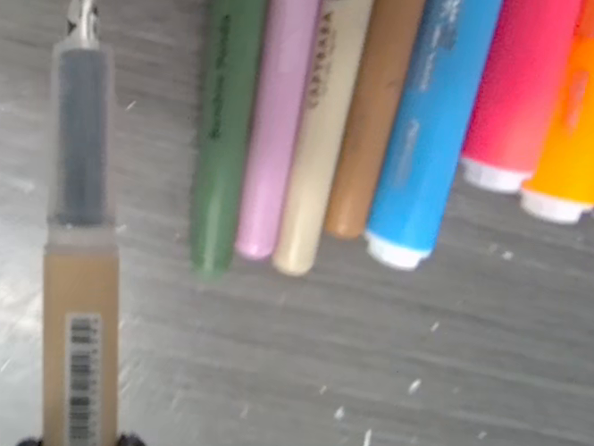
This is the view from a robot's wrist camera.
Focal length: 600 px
distance camera to pixel x=506, y=106: 15 cm.
distance from camera to pixel x=169, y=288: 16 cm.
pixel x=274, y=241 camera depth: 15 cm.
estimated depth of pixel x=6, y=422: 16 cm.
pixel x=268, y=140 ↔ pixel x=169, y=288 distance: 5 cm.
pixel x=245, y=218–pixel x=483, y=24 distance: 6 cm.
